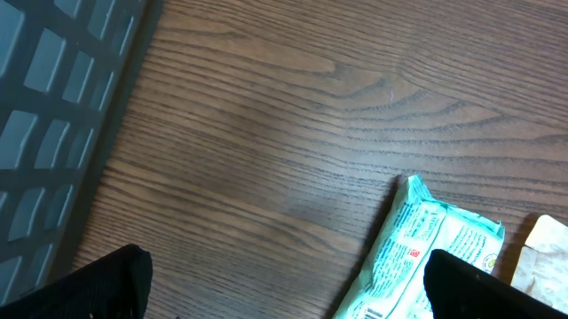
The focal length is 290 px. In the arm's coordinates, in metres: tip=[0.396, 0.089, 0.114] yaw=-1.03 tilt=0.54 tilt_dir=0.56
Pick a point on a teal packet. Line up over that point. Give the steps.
Teal packet: at (429, 225)
Where the gripper would land: (285, 219)
Error right in the picture ≈ 0.091 m
Error up in the picture ≈ 0.000 m
Picture right, in the arm's axes = (cos(yaw), sin(yaw)) = (cos(-1.03), sin(-1.03)) = (0.515, -0.857)
Picture up, in the arm's axes = (-sin(yaw), cos(yaw)) = (0.857, 0.515)
Move = error right × picture right + error up × picture up = 0.091 × (0.515, -0.857) + 0.000 × (0.857, 0.515) = (0.047, -0.078) m
Target = tip + move = (0.396, 0.089) + (0.047, -0.078) = (0.443, 0.011) m
Length of the move = √(0.047² + (-0.078)²) = 0.091 m
Lined up already (within 0.02 m)? 0.091 ≥ 0.02, so no
